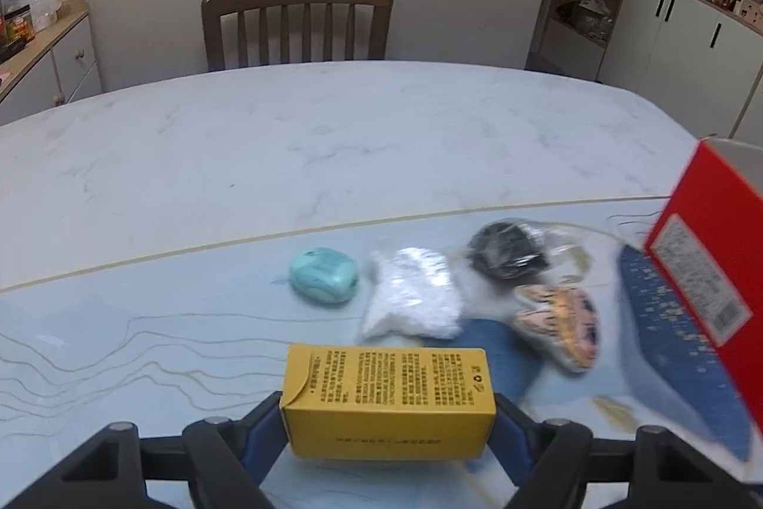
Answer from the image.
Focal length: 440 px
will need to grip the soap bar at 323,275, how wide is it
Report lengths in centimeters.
3.9 centimeters
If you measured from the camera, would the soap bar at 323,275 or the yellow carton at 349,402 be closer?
The yellow carton
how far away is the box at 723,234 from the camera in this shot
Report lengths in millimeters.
236 millimeters
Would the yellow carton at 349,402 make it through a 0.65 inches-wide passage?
No
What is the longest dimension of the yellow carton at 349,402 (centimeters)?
6.8 centimeters
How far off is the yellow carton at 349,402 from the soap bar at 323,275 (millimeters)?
111 millimeters
